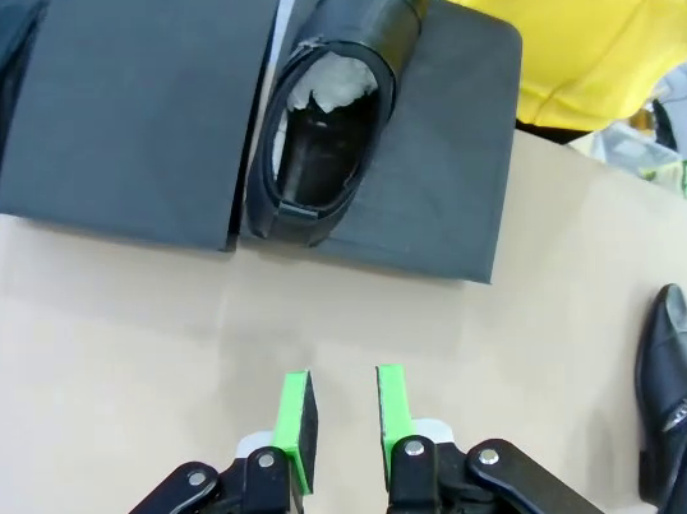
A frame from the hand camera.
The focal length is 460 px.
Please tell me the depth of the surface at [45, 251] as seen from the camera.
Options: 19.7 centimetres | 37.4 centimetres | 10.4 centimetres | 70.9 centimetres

37.4 centimetres

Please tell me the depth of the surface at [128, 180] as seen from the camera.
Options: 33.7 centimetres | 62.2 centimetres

33.7 centimetres

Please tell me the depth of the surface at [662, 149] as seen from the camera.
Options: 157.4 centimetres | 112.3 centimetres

157.4 centimetres

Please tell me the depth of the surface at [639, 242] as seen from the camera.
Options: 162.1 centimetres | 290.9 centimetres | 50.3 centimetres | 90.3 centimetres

50.3 centimetres

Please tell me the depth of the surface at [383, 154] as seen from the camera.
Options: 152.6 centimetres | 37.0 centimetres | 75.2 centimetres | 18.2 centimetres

37.0 centimetres

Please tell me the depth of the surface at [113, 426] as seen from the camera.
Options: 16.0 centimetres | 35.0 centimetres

35.0 centimetres

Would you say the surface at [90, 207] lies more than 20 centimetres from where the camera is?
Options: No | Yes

Yes

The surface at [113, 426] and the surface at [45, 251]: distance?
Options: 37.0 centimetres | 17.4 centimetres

17.4 centimetres

